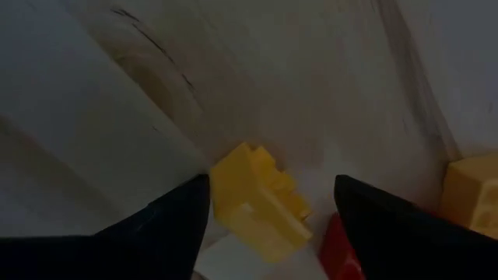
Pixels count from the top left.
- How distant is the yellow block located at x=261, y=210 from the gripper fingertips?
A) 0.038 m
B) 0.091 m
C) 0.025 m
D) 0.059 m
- C)
